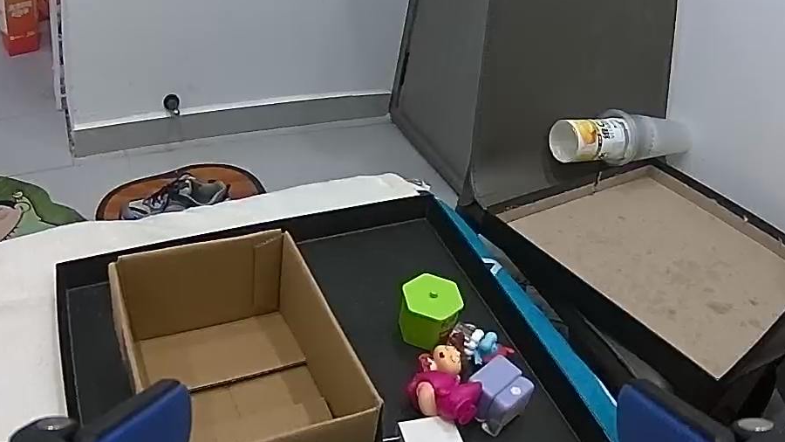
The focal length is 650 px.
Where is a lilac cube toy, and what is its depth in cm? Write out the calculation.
Location: (508, 390)
Edges: (477, 372), (516, 415)
Apparent span = √((516 - 477)² + (415 - 372)²) = 58 px
Actual span ≈ 5.0 cm
Depth = focal length × actual span / apparent span = 650 × 5.0 / 58 = 56.0 cm
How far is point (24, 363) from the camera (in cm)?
49.7
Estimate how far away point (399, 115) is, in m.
1.880
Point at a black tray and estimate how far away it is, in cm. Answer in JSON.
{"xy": [362, 252], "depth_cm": 69.3}
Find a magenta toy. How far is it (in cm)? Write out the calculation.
Location: (440, 394)
Edges: (415, 375), (482, 391)
Apparent span = √((482 - 415)² + (391 - 375)²) = 69 px
Actual span ≈ 5.9 cm
Depth = focal length × actual span / apparent span = 650 × 5.9 / 69 = 55.6 cm
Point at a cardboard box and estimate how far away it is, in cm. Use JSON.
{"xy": [231, 319], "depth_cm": 57.5}
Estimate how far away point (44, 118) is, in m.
1.593
